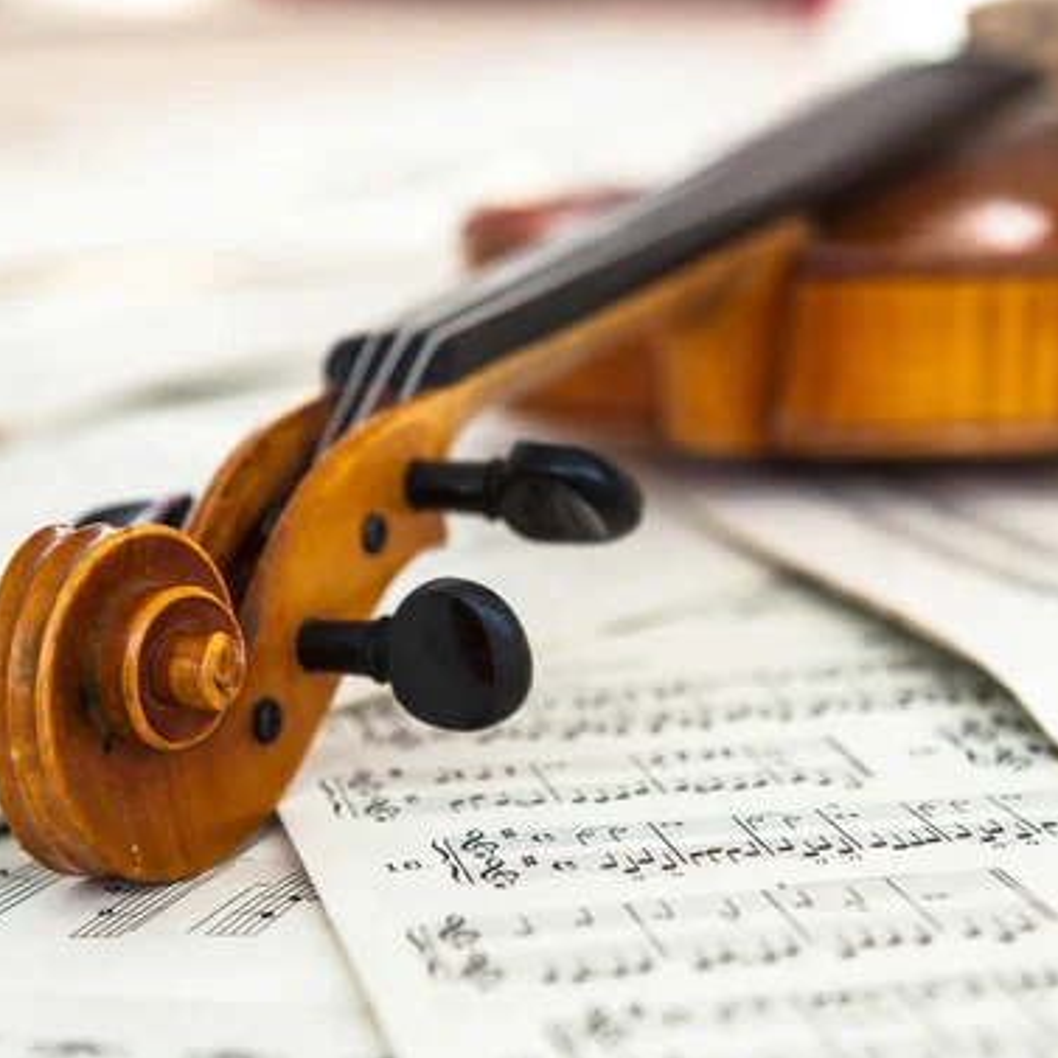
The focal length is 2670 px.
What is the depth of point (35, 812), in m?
0.40
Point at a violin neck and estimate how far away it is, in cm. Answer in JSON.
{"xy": [688, 223], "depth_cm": 58.8}
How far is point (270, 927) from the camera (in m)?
0.42
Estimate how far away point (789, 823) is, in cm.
44.8
